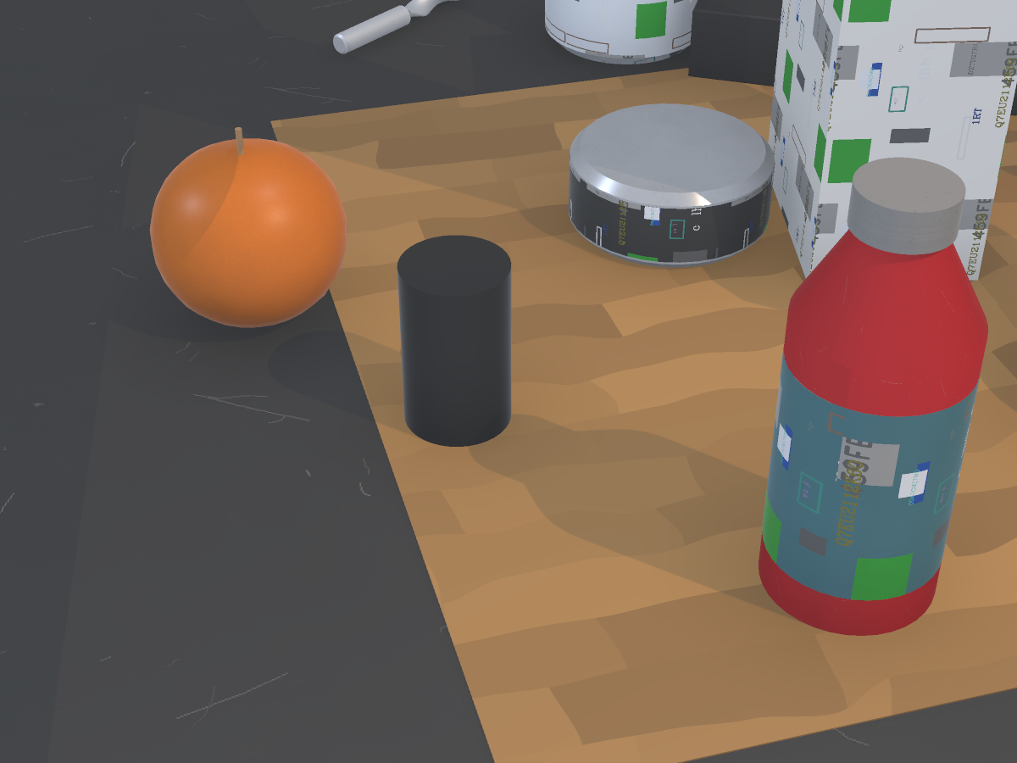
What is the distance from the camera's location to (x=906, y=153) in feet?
2.09

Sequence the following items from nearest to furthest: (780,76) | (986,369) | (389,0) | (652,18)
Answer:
(986,369)
(780,76)
(652,18)
(389,0)

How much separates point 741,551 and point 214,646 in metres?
0.17

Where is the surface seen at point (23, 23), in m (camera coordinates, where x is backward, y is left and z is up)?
(-0.875, 0.254, 0.188)

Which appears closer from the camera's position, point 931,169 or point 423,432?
point 931,169

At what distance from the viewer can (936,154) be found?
25.07 inches

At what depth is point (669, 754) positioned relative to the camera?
475 mm

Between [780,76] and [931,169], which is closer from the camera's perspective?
[931,169]

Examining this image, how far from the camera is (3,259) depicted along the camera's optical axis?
688 mm

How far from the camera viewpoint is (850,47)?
608mm

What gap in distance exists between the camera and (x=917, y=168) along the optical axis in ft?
1.50

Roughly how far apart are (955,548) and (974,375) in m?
0.10

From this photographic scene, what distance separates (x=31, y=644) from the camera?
1.676 feet

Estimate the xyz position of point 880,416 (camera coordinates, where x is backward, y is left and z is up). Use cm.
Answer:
(-46.3, -10.3, -1.0)

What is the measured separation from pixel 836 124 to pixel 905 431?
0.20 m

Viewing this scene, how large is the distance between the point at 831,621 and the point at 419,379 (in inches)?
6.42

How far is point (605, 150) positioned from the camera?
2.260 ft
